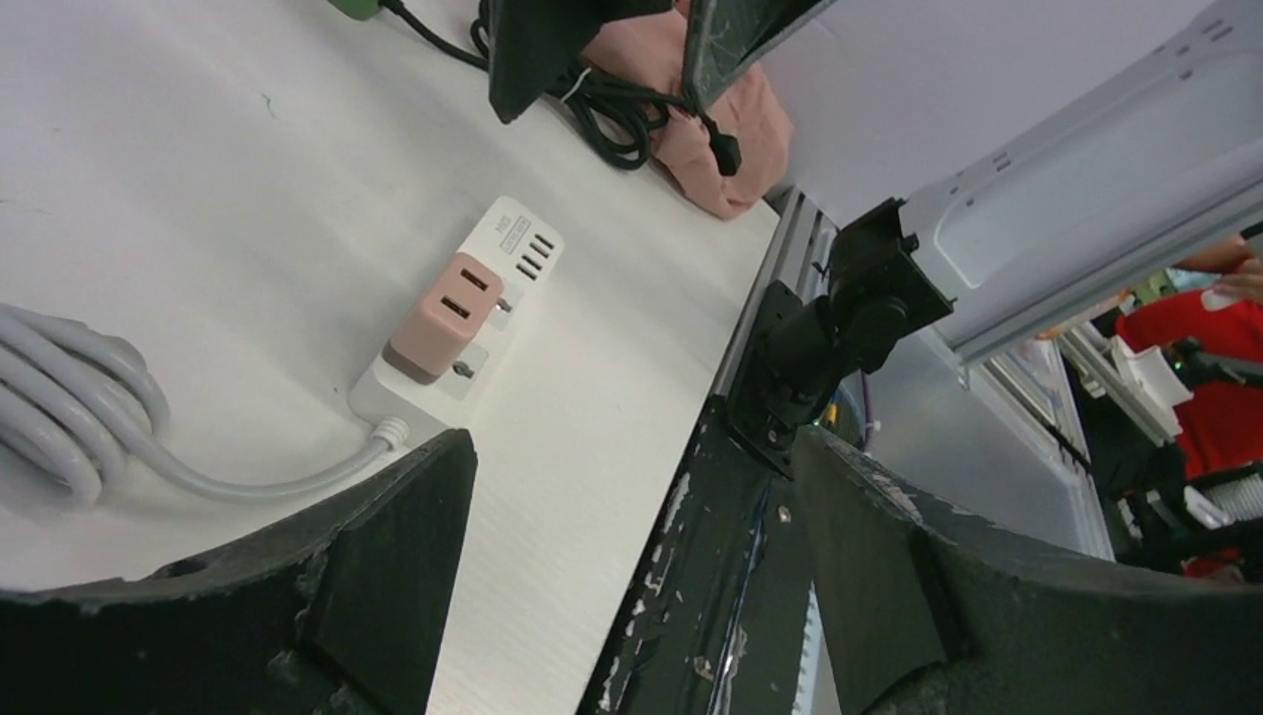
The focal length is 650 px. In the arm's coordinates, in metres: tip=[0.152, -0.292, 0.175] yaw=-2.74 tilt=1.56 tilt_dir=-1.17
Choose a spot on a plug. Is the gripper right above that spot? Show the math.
Plug: pixel (449, 312)
Spot straight below the gripper: (401, 622)
Gap right in the picture ≈ -0.029 m (measured parallel to the ground, though from here the point appears right of the landing spot)
Gap up in the picture ≈ 0.094 m
Picture right, in the arm's axes = (cos(yaw), sin(yaw)) = (cos(-2.74), sin(-2.74)) = (-0.920, -0.391)
Picture up, in the arm's axes = (-sin(yaw), cos(yaw)) = (0.391, -0.920)
Move = gap right * picture right + gap up * picture up = -0.029 * (-0.920, -0.391) + 0.094 * (0.391, -0.920) = (0.063, -0.075) m
Goal = tip + move = (0.152, -0.292) + (0.063, -0.075) = (0.215, -0.367) m
Distance to move = sqrt(0.063^2 + (-0.075)^2) = 0.098 m
Lined up (within 0.02 m)? 0.098 >= 0.02, so no
